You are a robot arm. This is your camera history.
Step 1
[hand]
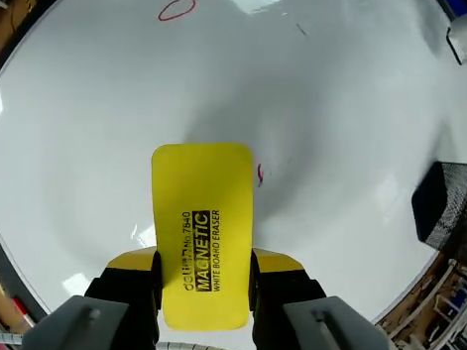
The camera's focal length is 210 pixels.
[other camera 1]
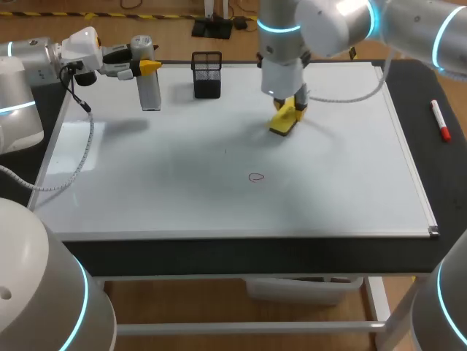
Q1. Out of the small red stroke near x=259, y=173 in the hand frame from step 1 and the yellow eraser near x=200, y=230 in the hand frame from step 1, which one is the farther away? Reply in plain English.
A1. The small red stroke is further away.

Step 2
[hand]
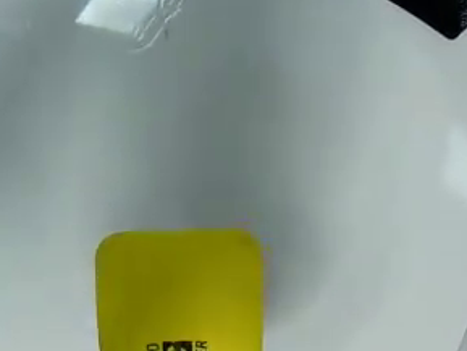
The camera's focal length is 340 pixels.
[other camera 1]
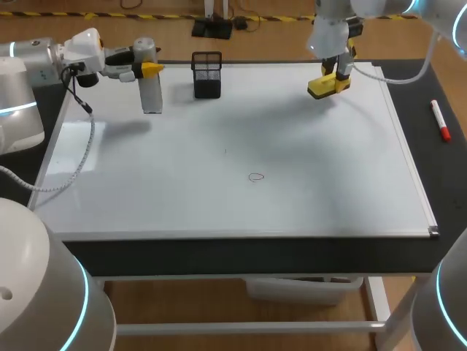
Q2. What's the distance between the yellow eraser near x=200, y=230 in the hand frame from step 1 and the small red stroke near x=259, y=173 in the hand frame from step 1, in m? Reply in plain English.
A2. The distance is about 0.073m.

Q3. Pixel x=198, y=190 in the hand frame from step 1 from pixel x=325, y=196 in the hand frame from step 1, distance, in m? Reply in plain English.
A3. Somewhere around 0.110m.

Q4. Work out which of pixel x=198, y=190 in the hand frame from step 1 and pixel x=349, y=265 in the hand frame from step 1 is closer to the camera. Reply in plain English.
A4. Pixel x=198, y=190 in the hand frame from step 1 is the nearer one.

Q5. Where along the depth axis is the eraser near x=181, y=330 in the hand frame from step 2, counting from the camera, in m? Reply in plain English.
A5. Approximately 0.082m.

